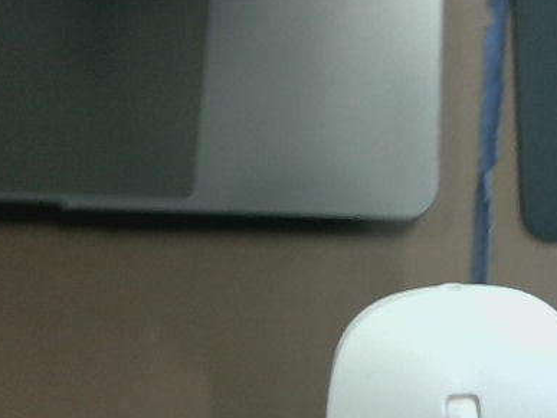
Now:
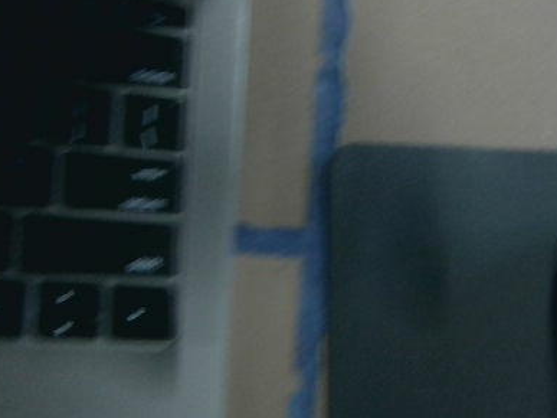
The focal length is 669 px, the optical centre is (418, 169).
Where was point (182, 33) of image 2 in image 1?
out of view
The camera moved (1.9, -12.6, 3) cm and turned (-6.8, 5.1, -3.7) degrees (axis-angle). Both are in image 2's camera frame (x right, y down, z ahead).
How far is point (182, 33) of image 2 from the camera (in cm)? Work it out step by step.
Same point in image 1: out of view, so can't triangulate
Depth by eye ≈ 19.9 cm
